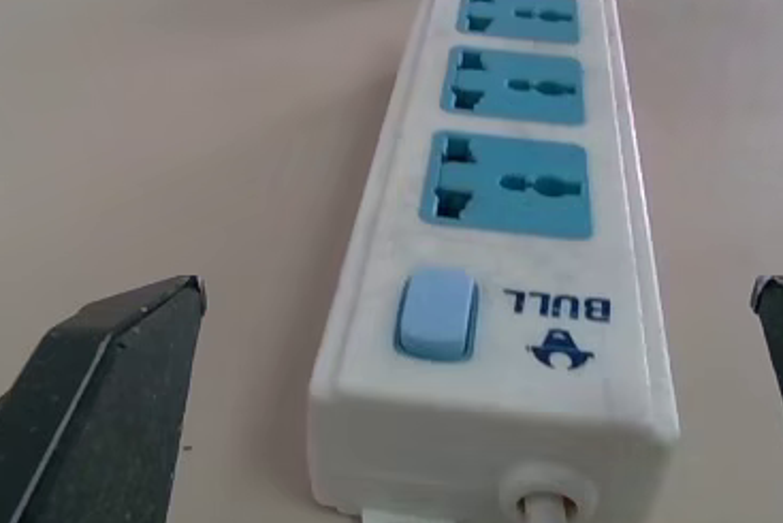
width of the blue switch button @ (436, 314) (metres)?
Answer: roughly 0.012 metres
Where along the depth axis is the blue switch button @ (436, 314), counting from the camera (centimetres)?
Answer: roughly 13.5 centimetres
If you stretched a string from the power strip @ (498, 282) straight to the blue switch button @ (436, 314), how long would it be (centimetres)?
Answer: roughly 1.6 centimetres
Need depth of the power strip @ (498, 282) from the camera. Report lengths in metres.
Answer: roughly 0.145 metres
